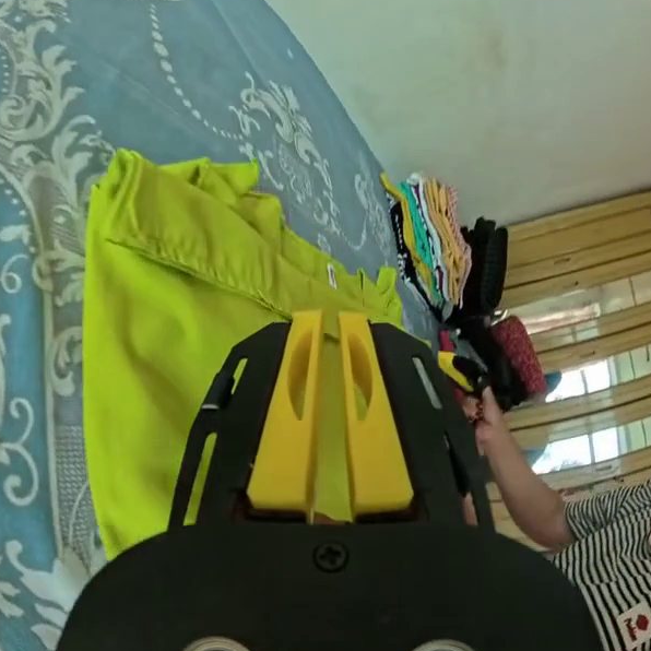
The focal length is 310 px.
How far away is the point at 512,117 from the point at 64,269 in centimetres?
171.7

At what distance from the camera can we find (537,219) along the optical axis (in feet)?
6.395

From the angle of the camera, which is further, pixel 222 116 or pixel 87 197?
pixel 222 116

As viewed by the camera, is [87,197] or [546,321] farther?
[546,321]

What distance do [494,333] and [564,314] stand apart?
2.518 feet

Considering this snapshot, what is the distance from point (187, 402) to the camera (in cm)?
21.8

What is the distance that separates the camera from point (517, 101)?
100.3cm

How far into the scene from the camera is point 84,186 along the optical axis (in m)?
0.194

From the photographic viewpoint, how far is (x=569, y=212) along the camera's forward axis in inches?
71.18

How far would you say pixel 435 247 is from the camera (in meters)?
1.165

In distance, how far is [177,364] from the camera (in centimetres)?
21.9

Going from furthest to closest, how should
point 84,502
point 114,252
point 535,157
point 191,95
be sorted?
point 535,157 → point 191,95 → point 114,252 → point 84,502

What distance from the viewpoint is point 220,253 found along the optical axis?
26.8 cm

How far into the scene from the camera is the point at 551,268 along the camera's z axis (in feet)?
6.059

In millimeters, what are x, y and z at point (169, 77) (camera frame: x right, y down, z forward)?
(-205, -325, 292)

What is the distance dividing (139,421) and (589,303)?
2.534 meters

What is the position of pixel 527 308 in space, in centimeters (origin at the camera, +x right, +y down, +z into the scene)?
(148.0, -12.4, 197.1)

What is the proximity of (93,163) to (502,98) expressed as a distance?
153.9cm

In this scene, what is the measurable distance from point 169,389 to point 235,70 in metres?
0.555

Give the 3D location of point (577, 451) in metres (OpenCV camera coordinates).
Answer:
(1.819, 0.915, 1.658)

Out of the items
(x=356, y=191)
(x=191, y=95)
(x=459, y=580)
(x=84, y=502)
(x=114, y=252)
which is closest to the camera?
(x=459, y=580)

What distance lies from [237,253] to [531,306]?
2308 mm

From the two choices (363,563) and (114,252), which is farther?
(114,252)
